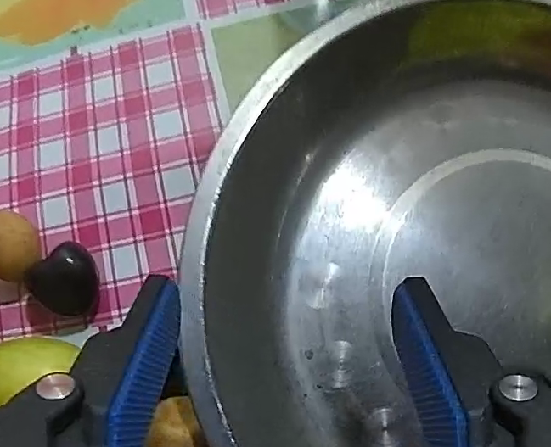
Which has the lower depth value, the green fruit at 17,367 or pixel 463,394? Answer: pixel 463,394
Taking 30 centimeters as the threshold, is the dark plum at 64,277 beyond it from the camera? Reply YES or NO. Answer: NO
Do you think pixel 125,337 or pixel 25,69 is closer to the camera? Answer: pixel 125,337
Depth estimate for the checked tabletop at 69,146, please. I need it in cm. Digits only. Answer: 21.0
Is pixel 65,284 less than 40 centimeters from the camera? Reply YES or NO. Answer: YES
Estimate, in the real 3D scene, the distance from the dark plum at 64,277 to the green fruit at 17,367. I need it in cm. Digits only. Answer: 3.8
